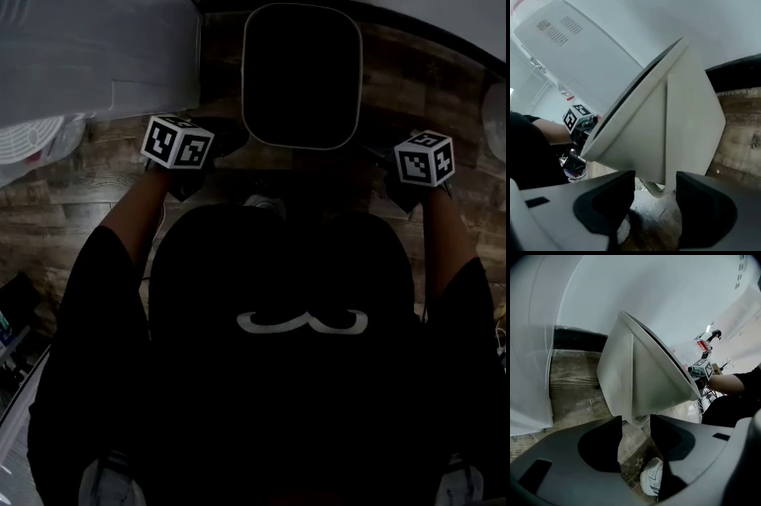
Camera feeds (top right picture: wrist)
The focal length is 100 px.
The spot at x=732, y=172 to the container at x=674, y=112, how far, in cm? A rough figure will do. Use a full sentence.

A string stretched from the spot at x=732, y=172 to the container at x=674, y=112 would measure 18 cm.

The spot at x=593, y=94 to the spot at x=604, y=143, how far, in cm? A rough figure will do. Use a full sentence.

A string stretched from the spot at x=593, y=94 to the spot at x=604, y=143 would measure 36 cm.

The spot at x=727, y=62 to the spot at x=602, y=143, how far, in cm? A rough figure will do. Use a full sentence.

A string stretched from the spot at x=727, y=62 to the spot at x=602, y=143 would measure 35 cm.

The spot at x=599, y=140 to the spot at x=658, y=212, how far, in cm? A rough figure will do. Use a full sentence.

A string stretched from the spot at x=599, y=140 to the spot at x=658, y=212 would measure 26 cm.

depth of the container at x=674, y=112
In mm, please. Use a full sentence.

The camera is separated from the container at x=674, y=112 by 117 mm.

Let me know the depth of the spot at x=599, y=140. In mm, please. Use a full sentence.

Along the camera's viewing axis, the spot at x=599, y=140 is 90 mm out.

